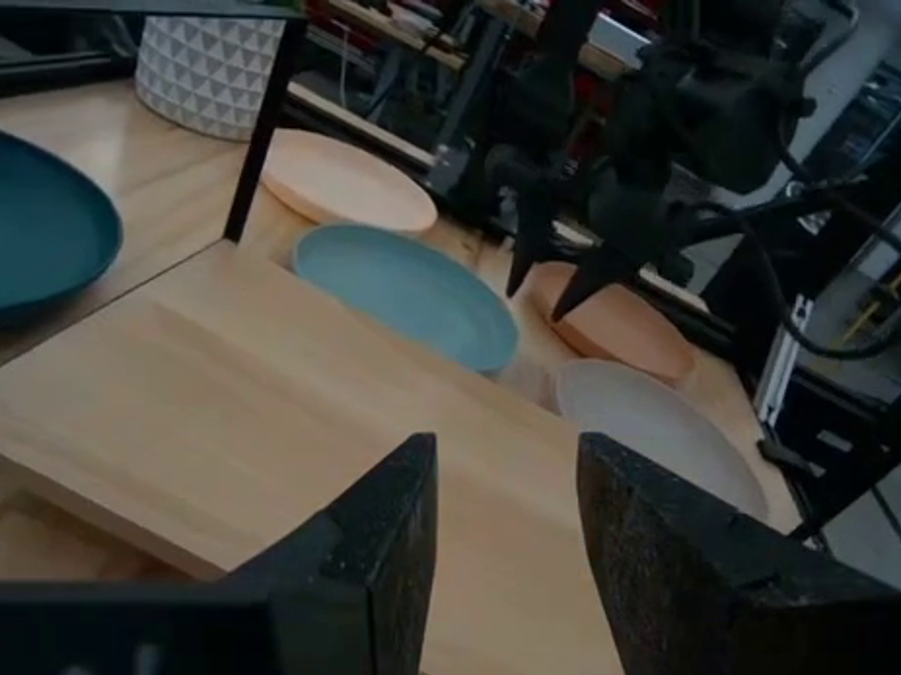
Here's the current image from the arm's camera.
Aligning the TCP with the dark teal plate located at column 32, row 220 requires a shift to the left.
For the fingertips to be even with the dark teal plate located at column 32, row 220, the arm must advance 0.263 meters.
